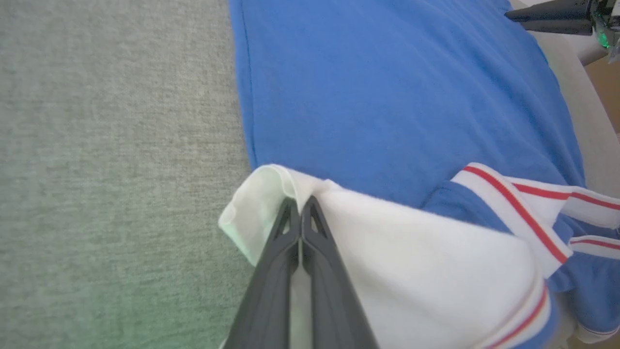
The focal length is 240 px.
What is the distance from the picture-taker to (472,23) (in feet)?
0.653

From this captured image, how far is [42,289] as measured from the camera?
0.234ft

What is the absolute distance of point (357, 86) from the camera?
0.133 meters

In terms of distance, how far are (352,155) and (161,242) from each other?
9.0 centimetres

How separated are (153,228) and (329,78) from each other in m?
0.106

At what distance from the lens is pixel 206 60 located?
0.350 feet

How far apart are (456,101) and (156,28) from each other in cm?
17.6

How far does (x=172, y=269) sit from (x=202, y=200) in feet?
0.086

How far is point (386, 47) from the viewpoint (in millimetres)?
149

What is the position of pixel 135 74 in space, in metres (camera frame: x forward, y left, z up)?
(0.095, 0.070, 0.038)

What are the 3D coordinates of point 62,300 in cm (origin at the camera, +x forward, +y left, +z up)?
(7.3, 7.9, -4.3)

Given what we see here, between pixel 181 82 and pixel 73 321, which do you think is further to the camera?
pixel 181 82

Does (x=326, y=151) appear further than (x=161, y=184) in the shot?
Yes

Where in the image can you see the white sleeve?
[411, 252]

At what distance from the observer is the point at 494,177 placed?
0.120m

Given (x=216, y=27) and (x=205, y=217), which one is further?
(x=216, y=27)

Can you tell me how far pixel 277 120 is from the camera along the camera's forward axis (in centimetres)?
11.1

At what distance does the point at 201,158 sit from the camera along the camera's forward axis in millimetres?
96
